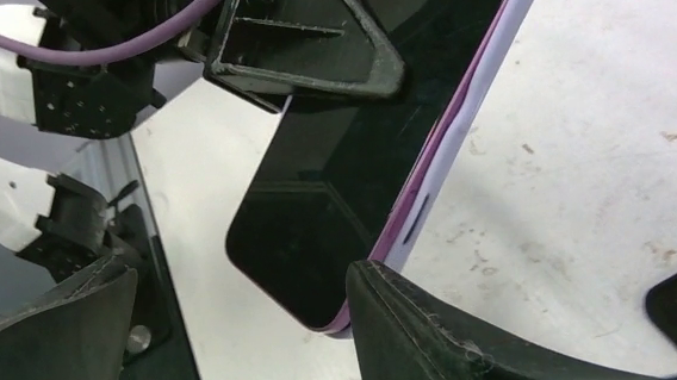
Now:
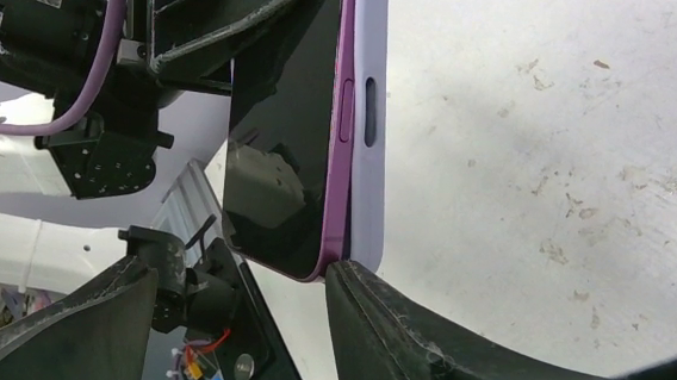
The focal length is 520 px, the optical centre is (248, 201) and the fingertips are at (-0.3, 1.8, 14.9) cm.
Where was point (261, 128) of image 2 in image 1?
[288, 163]
